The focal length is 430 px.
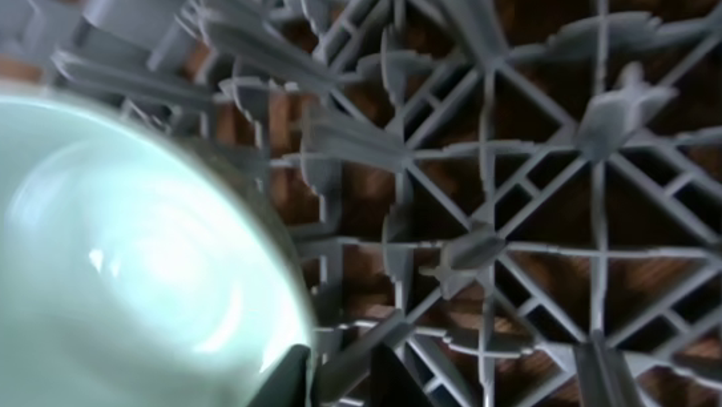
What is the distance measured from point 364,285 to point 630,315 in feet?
0.341

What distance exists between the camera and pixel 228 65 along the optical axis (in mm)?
220

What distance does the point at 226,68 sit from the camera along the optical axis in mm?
220

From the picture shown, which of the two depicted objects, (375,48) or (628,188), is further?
(375,48)

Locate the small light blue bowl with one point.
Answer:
(105,261)

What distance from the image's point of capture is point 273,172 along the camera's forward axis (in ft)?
0.699

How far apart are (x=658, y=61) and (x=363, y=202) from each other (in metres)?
0.120

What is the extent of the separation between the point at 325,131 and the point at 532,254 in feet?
0.320

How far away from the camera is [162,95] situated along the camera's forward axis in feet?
0.738

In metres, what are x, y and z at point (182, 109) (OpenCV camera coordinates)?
(-0.097, -0.051, 0.229)

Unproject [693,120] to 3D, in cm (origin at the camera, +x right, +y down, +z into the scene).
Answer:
(10.8, -2.7, 14.5)

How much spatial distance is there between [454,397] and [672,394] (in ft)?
0.247

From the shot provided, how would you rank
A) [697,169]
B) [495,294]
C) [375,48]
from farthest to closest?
[375,48] → [495,294] → [697,169]

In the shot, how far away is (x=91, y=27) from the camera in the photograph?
0.209 meters

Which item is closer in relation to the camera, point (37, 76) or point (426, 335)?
point (426, 335)

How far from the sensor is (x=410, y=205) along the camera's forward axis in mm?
185

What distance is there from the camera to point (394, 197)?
19.3 centimetres

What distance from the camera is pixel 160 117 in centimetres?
23.9
